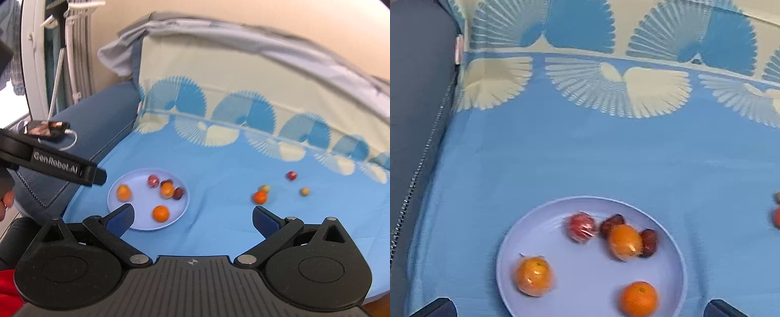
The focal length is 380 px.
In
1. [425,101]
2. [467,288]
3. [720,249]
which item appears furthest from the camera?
[425,101]

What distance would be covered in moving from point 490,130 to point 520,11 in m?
0.237

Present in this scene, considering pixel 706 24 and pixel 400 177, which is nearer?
pixel 400 177

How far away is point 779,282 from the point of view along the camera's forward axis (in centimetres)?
40.7

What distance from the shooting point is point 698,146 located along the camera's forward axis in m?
0.595

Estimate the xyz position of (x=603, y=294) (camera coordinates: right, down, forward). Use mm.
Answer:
(19, 143, 384)

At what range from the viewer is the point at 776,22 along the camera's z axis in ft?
2.279

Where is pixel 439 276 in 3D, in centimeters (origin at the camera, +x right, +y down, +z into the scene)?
(-15.8, 12.5, 37.4)

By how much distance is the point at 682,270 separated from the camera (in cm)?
39.1

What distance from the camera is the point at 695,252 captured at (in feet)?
1.438

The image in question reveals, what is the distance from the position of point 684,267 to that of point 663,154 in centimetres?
22.2

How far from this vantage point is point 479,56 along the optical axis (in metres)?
0.676

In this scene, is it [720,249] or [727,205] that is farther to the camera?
[727,205]

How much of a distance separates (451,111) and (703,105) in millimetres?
448

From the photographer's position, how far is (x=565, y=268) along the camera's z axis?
405 millimetres

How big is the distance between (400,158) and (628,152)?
327 millimetres

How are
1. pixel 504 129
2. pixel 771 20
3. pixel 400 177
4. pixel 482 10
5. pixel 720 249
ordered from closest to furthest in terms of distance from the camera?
pixel 400 177 → pixel 720 249 → pixel 504 129 → pixel 482 10 → pixel 771 20

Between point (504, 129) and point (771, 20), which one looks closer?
point (504, 129)

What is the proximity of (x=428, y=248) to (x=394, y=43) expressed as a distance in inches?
12.31

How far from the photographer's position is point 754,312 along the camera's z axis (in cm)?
37.4

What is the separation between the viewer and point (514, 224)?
450mm

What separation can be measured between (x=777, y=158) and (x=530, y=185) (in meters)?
0.413

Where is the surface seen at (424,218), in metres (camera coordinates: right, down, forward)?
(-0.193, 0.068, 0.422)
